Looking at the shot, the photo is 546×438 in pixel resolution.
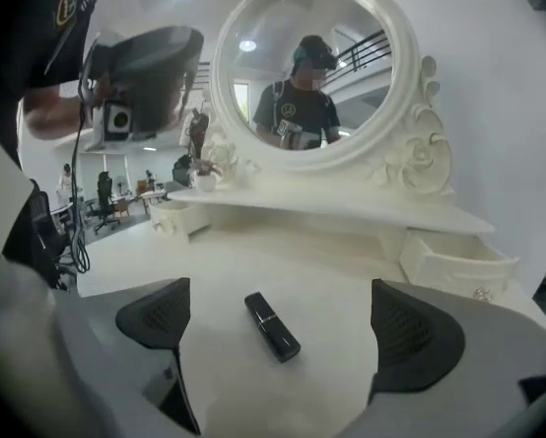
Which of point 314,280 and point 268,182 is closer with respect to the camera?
point 314,280

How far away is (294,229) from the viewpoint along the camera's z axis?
351 millimetres

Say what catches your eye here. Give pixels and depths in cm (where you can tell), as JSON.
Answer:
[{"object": "lipstick", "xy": [271, 325], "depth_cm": 12.7}, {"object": "drawer", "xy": [456, 263]}, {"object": "round mirror", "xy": [308, 74]}, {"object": "desk", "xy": [313, 252], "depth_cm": 26.0}]

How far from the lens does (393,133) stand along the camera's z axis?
207 millimetres

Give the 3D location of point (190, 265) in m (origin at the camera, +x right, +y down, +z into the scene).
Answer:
(-0.141, 0.081, 0.237)

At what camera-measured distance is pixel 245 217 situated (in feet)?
1.39

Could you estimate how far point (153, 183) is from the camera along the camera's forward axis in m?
3.35

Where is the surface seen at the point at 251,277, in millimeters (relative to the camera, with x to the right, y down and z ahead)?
(-31, 85, 212)

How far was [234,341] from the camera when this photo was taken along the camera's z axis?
12.2 centimetres

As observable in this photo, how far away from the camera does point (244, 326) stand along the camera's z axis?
13.9 centimetres

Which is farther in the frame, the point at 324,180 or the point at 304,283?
the point at 324,180

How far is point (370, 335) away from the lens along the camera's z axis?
11.0 centimetres

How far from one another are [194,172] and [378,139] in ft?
1.46

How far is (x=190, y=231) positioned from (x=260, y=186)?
20.2cm

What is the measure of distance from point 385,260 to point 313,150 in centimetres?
26.0

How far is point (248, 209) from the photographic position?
419 mm

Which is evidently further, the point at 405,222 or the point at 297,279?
the point at 297,279

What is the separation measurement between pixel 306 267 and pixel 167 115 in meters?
0.26
